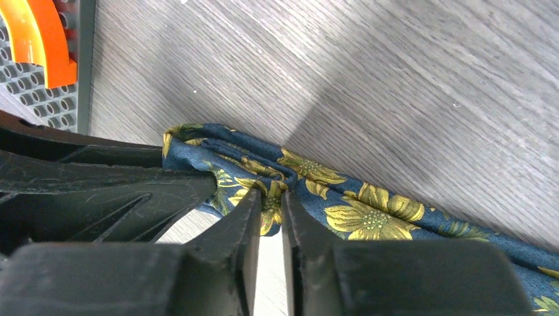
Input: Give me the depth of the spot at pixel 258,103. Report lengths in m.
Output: ~0.147 m
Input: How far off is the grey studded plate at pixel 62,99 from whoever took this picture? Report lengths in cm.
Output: ~20.3 cm
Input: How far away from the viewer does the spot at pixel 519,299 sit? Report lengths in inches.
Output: ~1.2 in
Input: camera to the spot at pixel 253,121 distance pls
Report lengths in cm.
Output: ~15.3 cm
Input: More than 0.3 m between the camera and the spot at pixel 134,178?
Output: no
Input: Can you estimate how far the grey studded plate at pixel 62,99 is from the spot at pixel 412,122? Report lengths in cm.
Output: ~22.9 cm
